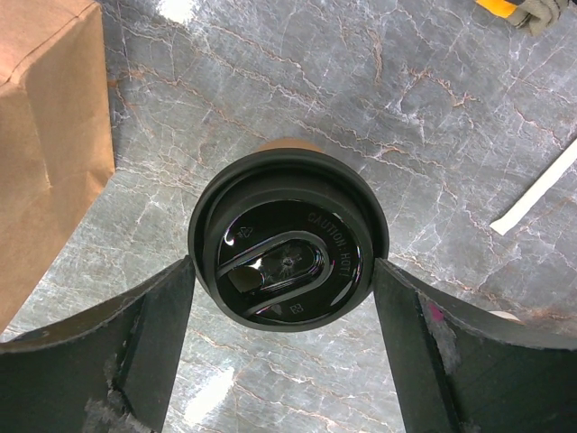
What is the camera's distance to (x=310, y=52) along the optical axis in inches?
8.11

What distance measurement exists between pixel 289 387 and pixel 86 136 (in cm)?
26.8

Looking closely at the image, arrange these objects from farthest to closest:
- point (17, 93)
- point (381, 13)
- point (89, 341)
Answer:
1. point (381, 13)
2. point (17, 93)
3. point (89, 341)

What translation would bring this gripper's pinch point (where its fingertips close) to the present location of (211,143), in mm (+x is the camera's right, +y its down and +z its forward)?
(-47, -69, 80)

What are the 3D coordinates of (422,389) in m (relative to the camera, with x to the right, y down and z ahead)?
(0.037, 0.047, 0.096)

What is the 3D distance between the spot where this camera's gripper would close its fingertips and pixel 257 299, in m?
0.018

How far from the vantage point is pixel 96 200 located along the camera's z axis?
0.812 feet

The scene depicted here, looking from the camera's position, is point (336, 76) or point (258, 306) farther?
point (336, 76)

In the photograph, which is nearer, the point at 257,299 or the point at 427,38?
the point at 257,299

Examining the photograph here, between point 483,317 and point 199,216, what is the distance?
0.345ft

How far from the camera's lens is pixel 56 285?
279 millimetres

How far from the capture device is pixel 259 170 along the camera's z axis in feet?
0.446

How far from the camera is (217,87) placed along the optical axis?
0.704 ft

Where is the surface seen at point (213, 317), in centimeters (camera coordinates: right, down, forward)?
(-6.1, 8.2, 29.1)

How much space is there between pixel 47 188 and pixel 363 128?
179mm

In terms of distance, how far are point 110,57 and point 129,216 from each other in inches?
4.15

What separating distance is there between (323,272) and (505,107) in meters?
0.169

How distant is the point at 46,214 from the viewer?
0.176 metres

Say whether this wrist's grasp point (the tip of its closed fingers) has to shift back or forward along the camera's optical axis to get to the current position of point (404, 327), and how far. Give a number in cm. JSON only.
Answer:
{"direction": "back", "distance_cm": 4.0}

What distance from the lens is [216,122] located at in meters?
0.224

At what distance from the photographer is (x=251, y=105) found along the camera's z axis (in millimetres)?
219

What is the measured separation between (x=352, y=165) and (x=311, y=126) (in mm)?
38

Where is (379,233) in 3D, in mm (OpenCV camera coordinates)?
(39, 7, 149)

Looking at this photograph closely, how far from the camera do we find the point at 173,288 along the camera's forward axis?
12.2 centimetres

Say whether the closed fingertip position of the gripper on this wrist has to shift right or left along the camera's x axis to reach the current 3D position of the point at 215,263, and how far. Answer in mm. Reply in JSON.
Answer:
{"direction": "left", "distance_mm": 27}

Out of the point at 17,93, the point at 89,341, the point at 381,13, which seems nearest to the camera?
the point at 89,341

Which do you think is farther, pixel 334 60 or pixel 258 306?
pixel 334 60
